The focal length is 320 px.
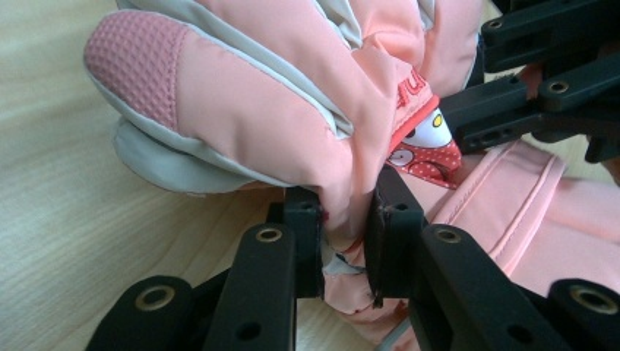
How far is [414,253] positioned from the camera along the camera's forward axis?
0.239 feet

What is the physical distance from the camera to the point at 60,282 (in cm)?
10.8

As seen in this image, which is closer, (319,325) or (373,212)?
(373,212)

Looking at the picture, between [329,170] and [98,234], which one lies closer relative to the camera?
[329,170]

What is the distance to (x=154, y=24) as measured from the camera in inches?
2.56

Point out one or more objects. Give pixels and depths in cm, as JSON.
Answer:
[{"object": "glove", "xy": [278, 110], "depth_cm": 7.0}]

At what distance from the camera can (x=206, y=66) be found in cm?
6.6

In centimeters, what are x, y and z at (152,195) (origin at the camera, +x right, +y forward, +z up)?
(-6.5, 13.0, -0.8)

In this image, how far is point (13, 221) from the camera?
4.26 inches

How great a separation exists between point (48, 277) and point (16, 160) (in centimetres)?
4.4

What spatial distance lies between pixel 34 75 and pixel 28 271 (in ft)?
0.253

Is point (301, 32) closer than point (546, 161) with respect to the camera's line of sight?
Yes

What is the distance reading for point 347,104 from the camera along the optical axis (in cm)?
7.4

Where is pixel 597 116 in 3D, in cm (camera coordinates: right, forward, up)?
(8.5, 9.3, 1.8)

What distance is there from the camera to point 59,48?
0.439 ft

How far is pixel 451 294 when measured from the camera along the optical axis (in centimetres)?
5.4

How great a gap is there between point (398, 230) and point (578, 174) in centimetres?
30.3

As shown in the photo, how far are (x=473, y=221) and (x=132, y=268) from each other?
117 mm
